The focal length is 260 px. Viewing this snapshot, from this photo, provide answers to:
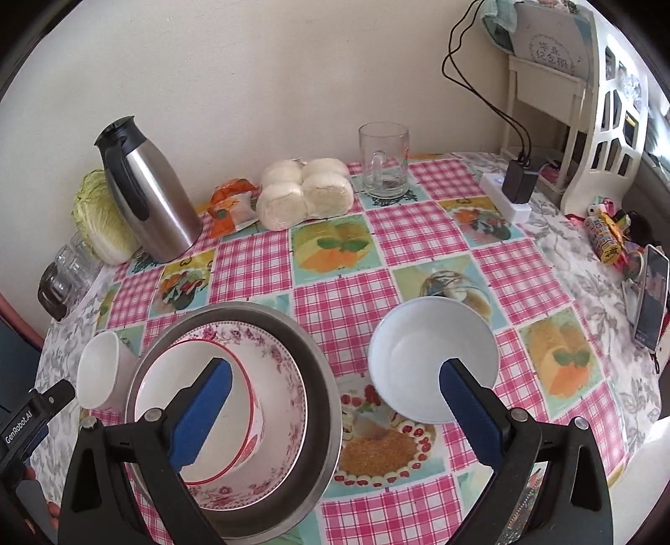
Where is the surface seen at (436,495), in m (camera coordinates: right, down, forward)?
(0.092, 0.186, 0.161)

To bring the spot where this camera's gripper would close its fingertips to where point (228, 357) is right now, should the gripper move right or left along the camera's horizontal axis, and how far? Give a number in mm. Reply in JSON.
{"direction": "left", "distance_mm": 77}

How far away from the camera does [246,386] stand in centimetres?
15.4

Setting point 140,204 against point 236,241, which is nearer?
point 140,204

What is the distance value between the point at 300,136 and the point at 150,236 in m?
0.358

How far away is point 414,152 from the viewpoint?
533 mm

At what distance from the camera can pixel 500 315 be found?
0.842 feet

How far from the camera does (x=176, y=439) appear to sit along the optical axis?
0.059 meters

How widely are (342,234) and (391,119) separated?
13.00 inches

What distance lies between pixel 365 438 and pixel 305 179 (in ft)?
1.161

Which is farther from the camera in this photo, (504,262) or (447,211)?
(447,211)

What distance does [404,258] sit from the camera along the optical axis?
0.326 meters

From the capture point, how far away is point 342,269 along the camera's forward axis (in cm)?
33.0

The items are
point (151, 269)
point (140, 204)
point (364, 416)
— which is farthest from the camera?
point (151, 269)

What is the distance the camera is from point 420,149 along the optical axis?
530 mm

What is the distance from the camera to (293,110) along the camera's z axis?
42.6 centimetres

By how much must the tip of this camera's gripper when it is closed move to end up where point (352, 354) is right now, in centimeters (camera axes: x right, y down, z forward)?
(1.8, 3.2, 13.3)

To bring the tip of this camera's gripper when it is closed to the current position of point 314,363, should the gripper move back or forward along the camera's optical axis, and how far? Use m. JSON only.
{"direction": "forward", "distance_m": 0.071}

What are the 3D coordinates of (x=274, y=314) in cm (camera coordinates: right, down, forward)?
(-5.5, 2.5, 23.5)

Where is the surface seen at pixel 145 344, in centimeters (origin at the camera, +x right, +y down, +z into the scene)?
(-28.0, 8.4, 30.1)

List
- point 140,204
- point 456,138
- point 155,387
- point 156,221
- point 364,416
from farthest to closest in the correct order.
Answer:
1. point 456,138
2. point 156,221
3. point 140,204
4. point 364,416
5. point 155,387

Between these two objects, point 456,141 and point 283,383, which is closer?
point 283,383

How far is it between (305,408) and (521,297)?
288 millimetres

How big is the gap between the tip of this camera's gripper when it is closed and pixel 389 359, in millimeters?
108

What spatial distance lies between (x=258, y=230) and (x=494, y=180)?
0.431 meters

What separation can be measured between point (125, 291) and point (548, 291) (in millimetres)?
706

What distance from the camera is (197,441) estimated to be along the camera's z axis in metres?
0.070
